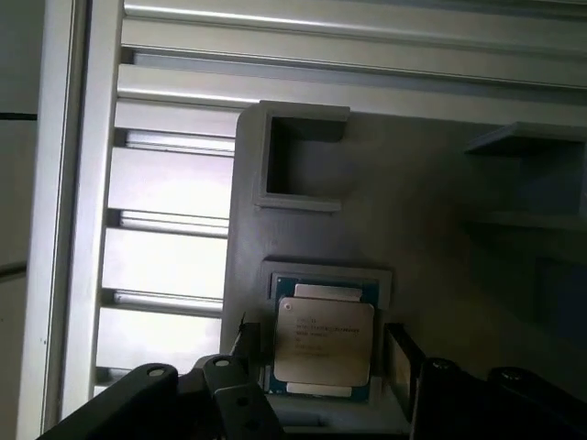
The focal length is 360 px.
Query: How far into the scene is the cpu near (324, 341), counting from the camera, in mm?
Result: 157 millimeters
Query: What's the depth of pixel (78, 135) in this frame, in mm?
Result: 179 millimeters
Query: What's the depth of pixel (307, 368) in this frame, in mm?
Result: 157 millimeters
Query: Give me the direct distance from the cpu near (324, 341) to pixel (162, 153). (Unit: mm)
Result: 116 millimeters
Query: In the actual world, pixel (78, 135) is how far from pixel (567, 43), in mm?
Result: 243 millimeters
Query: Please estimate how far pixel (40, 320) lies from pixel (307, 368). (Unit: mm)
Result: 133 millimeters
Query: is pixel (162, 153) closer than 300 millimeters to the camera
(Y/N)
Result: Y
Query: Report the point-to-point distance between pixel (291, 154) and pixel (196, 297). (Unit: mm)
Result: 84 millimeters
